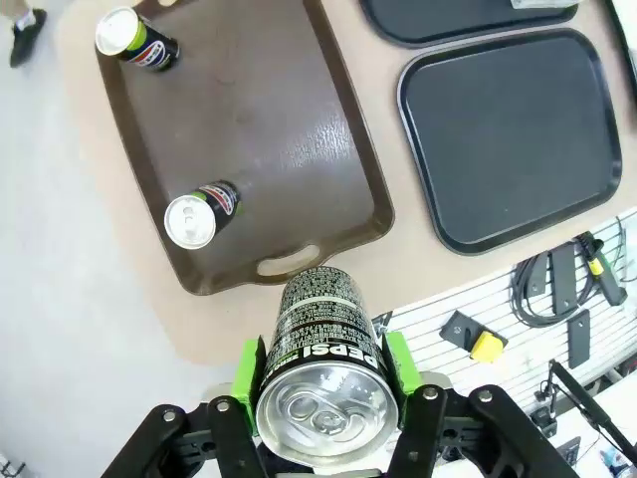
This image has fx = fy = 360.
Question: How do the surface at x=146, y=433 and the surface at x=250, y=152 compare, which is closer to the camera? Use a full sentence.
Answer: From the camera's viewpoint, the closer of the surface at x=146, y=433 and the surface at x=250, y=152 is the surface at x=146, y=433.

Question: How far does the surface at x=120, y=129 lie from the point of view of this shot in meters? Use a full sentence.
Answer: The distance from the camera to the surface at x=120, y=129 comes out to 0.39 meters.

Question: How much further from the lens than the surface at x=301, y=339 is the surface at x=127, y=28 in meters? Use a full sentence.
Answer: Behind the surface at x=301, y=339, at a greater camera distance, sits the surface at x=127, y=28, by 0.14 meters.

Question: Estimate the distance from the camera to the surface at x=156, y=194. [meters] Use a full sentence.
Answer: From the viewpoint of this photo, the surface at x=156, y=194 is 0.43 meters away.

Question: What depth does the camera see the surface at x=74, y=226 at in meters? Use a full sentence.
Answer: The distance between the lens and the surface at x=74, y=226 is 0.51 meters.

Question: So how far is the surface at x=156, y=194 from the surface at x=250, y=152 in meters? Use a full sentence.
Answer: A string stretched from the surface at x=156, y=194 to the surface at x=250, y=152 would measure 0.13 meters.

